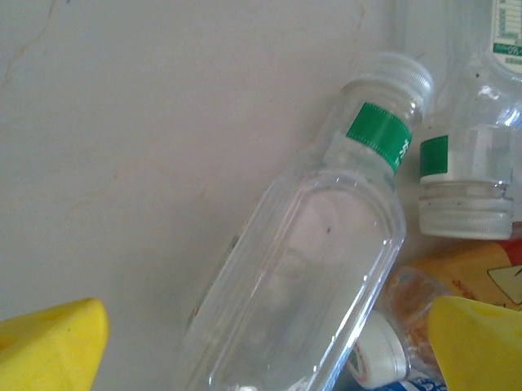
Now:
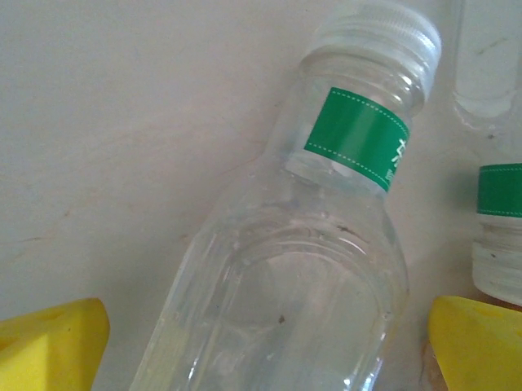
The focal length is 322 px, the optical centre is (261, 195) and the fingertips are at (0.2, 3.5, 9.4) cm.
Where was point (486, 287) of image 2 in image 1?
[427, 229]
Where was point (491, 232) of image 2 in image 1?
[428, 188]
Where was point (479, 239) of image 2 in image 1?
[423, 196]
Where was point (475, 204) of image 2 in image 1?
[419, 172]
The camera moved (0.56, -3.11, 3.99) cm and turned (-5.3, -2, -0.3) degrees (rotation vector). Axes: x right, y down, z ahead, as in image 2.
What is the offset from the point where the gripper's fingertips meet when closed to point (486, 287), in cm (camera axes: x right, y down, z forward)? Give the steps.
Match in image 1: (427, 229)
Lens distortion: small
Corrected for the turn = (427, 229) rotated by (5.3, 2, 0.3) degrees = (440, 200)
Shift in y = 200 - 287 = -87 px
Pixels from centre = 200 - 195 = 5 px
Depth = (focal length * move down - pixels from centre * move ahead) / shift = (322 * (-3.11) - 5 * 3.99) / (-87) = (-1001.42 - 19.95) / (-87) = -1021.37 / (-87) = 11.7 cm
Right of the camera = (x - centre x) * depth / focal length = (486 - 261) * 11.7 / 322 = 8.2 cm
Down from the camera = (y - centre y) * depth / focal length = (287 - 195) * 11.7 / 322 = 3.3 cm
Offset = (right, down, depth) - fingertips = (8.2, 3.3, 11.7) - (0.2, 3.5, 9.4) = (8.0, -0.2, 2.3) cm
If I closed now, would that point be between the fingertips? no
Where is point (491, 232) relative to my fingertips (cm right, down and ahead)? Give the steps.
Match in image 1: (428, 188)
Lens distortion: small
Corrected for the turn = (428, 188) rotated by (5.3, 2, 0.3) degrees = (444, 159)
Shift in y = 159 - 232 = -73 px
Pixels from centre = 159 - 195 = -36 px
Depth = (focal length * move down - pixels from centre * move ahead) / shift = (322 * (-3.11) - (-36) * 3.99) / (-73) = (-1001.42 - (-143.64)) / (-73) = -857.78 / (-73) = 11.8 cm
Right of the camera ≈ 8.6 cm
Down from the camera ≈ 1.4 cm
Offset = (right, down, depth) - fingertips = (8.6, 1.4, 11.8) - (0.2, 3.5, 9.4) = (8.4, -2.1, 2.4) cm
If I closed now, would that point be between the fingertips? no
